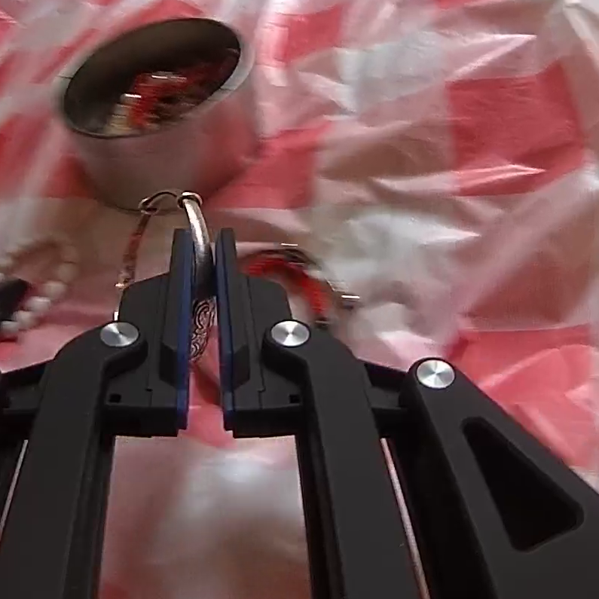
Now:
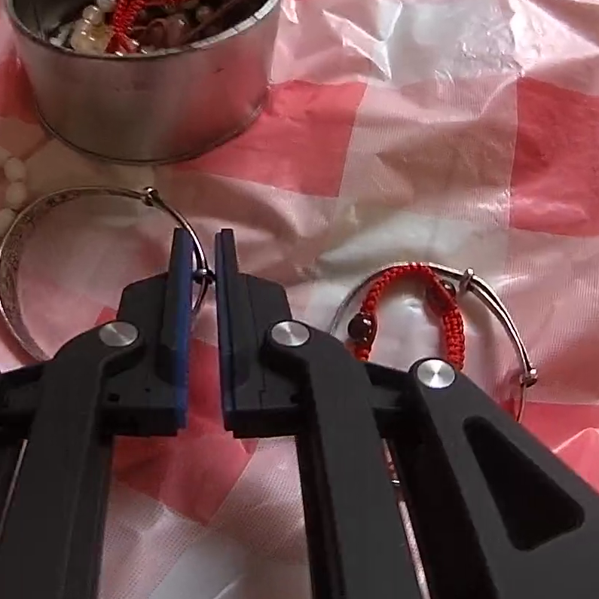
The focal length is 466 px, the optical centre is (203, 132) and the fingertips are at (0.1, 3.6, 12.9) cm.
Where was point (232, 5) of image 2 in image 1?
[215, 82]
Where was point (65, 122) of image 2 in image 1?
[113, 192]
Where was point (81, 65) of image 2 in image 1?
[114, 144]
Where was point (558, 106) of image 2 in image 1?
[488, 95]
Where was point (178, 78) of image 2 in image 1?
[180, 143]
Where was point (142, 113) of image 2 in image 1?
[163, 172]
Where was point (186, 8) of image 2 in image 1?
[191, 93]
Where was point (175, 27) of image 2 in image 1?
[182, 107]
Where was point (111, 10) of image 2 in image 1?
[136, 105]
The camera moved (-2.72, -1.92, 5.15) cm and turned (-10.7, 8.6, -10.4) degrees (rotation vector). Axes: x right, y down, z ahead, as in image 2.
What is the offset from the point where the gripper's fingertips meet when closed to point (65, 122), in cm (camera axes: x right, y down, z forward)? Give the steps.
Match in image 1: (113, 192)
Lens distortion: small
Without the rotation = (113, 192) rotated by (10.7, -8.6, 10.4) degrees = (36, 81)
Disparity in y = 81 - 122 = -41 px
Pixels from centre = 81 - 132 = -51 px
Depth = (focal length * move down - pixels from centre * move ahead) / disparity = (466 * (-1.92) - (-51) * 5.15) / (-41) = (-894.72 - (-262.65)) / (-41) = -632.07 / (-41) = 15.4 cm
Right of the camera = (x - centre x) * depth / focal length = (65 - 203) * 15.4 / 466 = -4.6 cm
Down from the camera = (y - centre y) * depth / focal length = (122 - 132) * 15.4 / 466 = -0.3 cm
From the fingertips = (right, down, depth) - fingertips = (-4.6, -0.3, 15.4) - (0.1, 3.6, 12.9) = (-4.7, -3.9, 2.5) cm
Would the fingertips close on that exact spot? no
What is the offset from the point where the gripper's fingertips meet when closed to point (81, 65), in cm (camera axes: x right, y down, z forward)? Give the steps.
Match in image 1: (114, 144)
Lens distortion: small
Without the rotation = (114, 144) rotated by (10.7, -8.6, 10.4) degrees = (44, 31)
Disparity in x = 44 - 81 = -37 px
Pixels from centre = 44 - 203 = -159 px
Depth = (focal length * move right - pixels from centre * move ahead) / disparity = (466 * (-2.72) - (-159) * 5.15) / (-37) = (-1267.52 - (-818.85)) / (-37) = -448.67 / (-37) = 12.1 cm
Right of the camera = (x - centre x) * depth / focal length = (81 - 203) * 12.1 / 466 = -3.2 cm
Down from the camera = (y - centre y) * depth / focal length = (65 - 132) * 12.1 / 466 = -1.7 cm
From the fingertips = (right, down, depth) - fingertips = (-3.2, -1.7, 12.1) - (0.1, 3.6, 12.9) = (-3.3, -5.3, -0.8) cm
Would the fingertips close on that exact spot? no
